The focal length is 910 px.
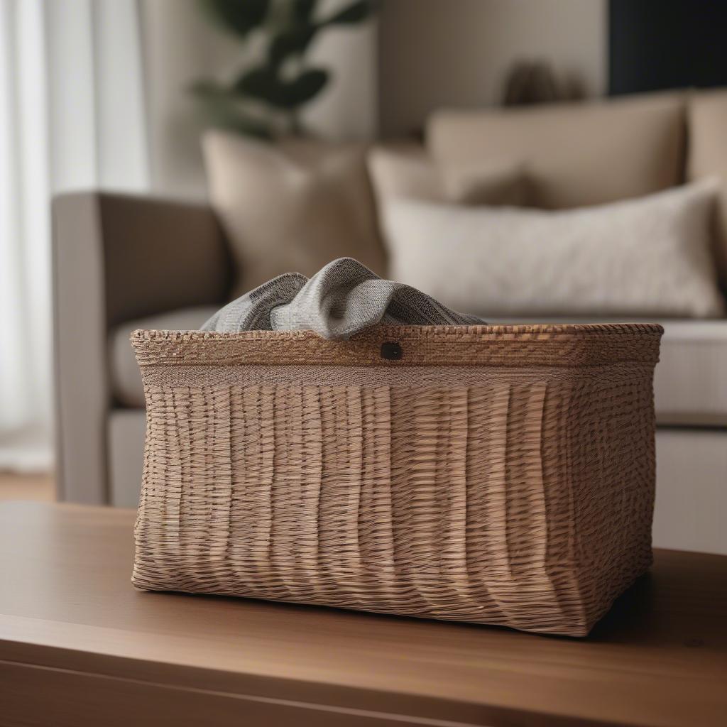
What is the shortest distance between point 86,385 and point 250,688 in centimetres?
114

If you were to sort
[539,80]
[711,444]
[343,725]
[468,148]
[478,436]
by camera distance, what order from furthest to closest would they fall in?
[539,80] → [468,148] → [711,444] → [478,436] → [343,725]

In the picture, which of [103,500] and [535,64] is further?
[535,64]

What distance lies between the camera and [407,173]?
1947 mm

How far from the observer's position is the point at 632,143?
1885 millimetres

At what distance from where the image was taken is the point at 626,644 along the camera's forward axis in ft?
1.82

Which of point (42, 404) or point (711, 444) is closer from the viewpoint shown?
point (711, 444)

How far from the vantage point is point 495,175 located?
6.13 feet

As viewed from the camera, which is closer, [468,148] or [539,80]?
[468,148]

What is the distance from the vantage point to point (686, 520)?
1.25m

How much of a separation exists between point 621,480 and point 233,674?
0.98 ft

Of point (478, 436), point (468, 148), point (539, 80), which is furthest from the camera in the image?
point (539, 80)

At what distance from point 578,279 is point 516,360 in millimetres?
1083

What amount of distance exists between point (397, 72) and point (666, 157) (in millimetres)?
1076

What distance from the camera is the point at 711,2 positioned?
2.28 m

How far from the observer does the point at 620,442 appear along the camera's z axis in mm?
638

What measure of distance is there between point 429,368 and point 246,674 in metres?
0.22

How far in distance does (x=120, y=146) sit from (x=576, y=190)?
1.32 m

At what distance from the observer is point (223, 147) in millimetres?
2035

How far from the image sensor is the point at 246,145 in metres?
2.05

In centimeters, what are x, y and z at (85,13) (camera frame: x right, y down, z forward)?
(-75, -94, 246)

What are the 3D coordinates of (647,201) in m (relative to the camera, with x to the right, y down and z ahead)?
(0.52, -0.30, 1.67)

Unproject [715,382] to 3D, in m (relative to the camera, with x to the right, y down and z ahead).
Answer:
(0.49, 0.03, 1.27)
